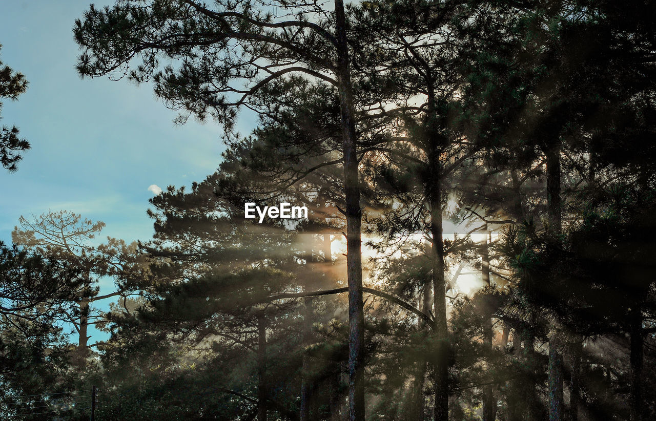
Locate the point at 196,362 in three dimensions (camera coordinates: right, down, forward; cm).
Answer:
(-655, 757, 1981)

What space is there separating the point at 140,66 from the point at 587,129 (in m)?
7.16

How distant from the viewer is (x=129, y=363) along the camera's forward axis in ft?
55.4

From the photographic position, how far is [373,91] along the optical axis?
27.2 ft

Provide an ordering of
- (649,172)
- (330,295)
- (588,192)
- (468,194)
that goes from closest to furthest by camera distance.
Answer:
1. (649,172)
2. (588,192)
3. (468,194)
4. (330,295)

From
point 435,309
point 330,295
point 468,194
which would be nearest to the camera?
point 435,309

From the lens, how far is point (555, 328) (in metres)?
5.22

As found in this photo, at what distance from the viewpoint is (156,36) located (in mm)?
6867

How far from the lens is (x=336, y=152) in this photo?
15242mm

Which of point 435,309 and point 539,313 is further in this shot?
point 435,309

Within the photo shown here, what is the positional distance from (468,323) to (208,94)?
705cm

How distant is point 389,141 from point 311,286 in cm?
756

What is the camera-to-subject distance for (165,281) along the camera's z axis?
14719mm

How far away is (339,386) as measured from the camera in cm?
854

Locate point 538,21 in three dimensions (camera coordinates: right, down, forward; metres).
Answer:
(2.69, -2.41, 5.09)

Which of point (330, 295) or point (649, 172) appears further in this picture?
point (330, 295)

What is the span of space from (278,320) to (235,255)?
3.55 m

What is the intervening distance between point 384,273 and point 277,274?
3338 millimetres

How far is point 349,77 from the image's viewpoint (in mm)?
7730

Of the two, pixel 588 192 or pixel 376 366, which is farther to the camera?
pixel 376 366

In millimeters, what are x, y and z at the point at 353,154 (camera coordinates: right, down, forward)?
(482, -1067, 7582)

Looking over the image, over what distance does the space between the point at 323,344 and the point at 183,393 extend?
8.43m

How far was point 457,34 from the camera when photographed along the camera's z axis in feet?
25.7
